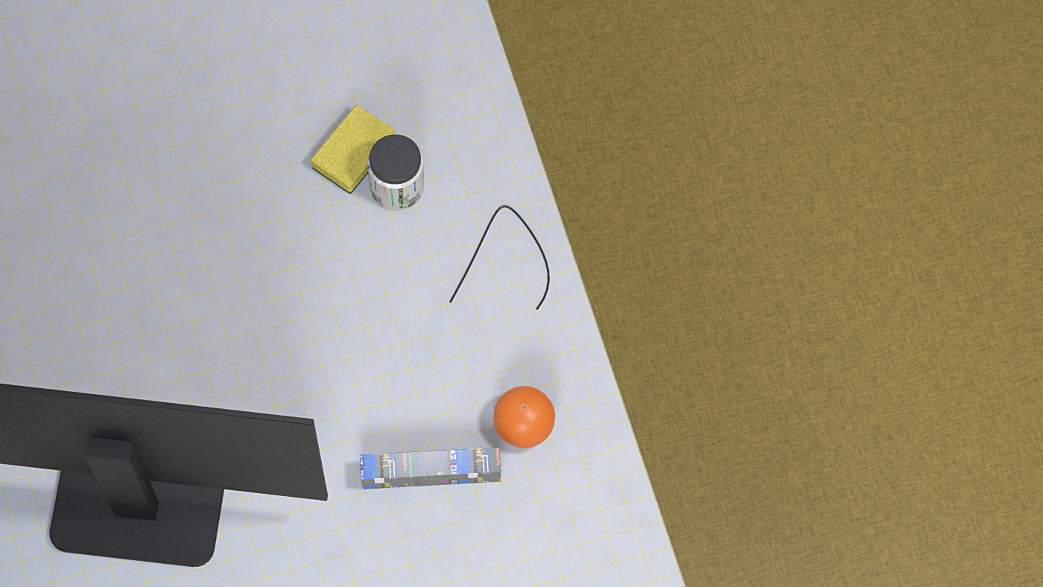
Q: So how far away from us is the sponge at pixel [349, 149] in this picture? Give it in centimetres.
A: 339 centimeters from the camera.
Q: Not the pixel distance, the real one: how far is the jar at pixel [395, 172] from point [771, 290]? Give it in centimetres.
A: It comes to 107 centimeters.
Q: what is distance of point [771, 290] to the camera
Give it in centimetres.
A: The depth is 417 centimeters.
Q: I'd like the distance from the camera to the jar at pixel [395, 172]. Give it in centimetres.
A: Looks like 330 centimeters.
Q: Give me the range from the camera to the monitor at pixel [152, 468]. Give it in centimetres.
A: Around 308 centimeters.
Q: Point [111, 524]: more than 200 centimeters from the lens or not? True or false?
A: True
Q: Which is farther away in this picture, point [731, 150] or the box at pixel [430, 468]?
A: It would be point [731, 150].
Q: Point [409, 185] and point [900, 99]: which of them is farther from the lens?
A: Point [900, 99] is the more distant one.
